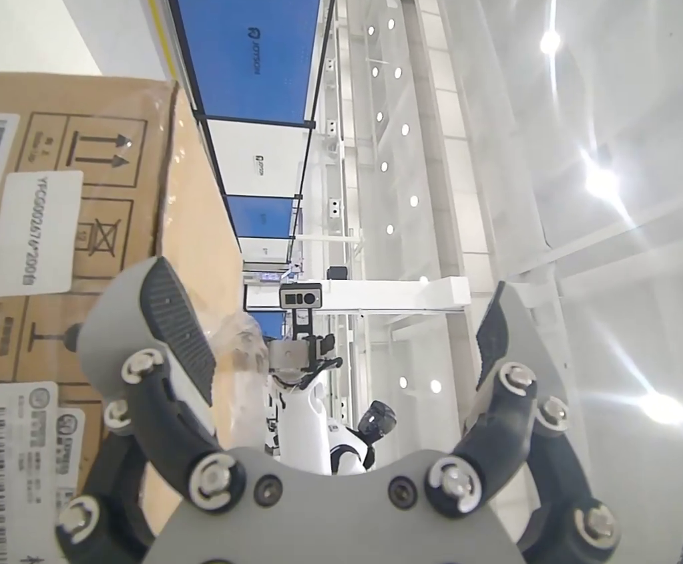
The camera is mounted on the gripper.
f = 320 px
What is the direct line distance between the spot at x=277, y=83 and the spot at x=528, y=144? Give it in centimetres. About 321.9 cm.
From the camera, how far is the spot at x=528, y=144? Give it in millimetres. About 3922 mm.
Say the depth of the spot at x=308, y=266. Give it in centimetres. About 661.3 cm.
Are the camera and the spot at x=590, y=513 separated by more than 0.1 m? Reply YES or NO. NO.
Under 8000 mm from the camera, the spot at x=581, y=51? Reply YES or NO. YES.
